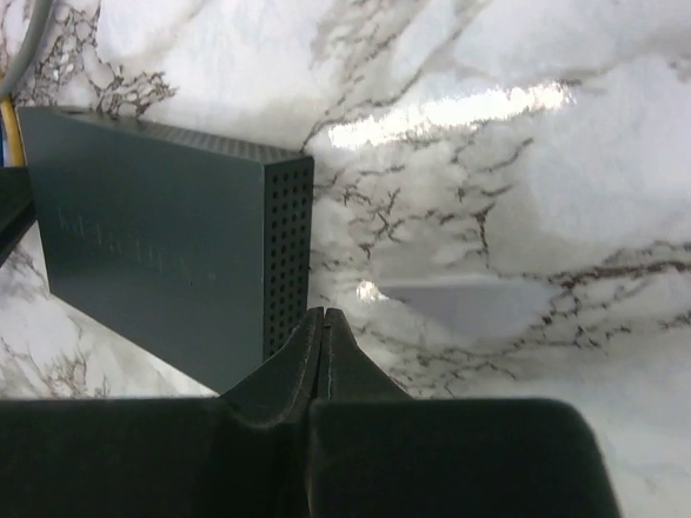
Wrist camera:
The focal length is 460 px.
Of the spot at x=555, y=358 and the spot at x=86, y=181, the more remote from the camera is the spot at x=86, y=181.
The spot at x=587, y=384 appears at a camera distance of 12.9 centimeters.
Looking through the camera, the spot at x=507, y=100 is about 12.0 centimeters away.
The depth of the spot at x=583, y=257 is 12.1 centimeters.
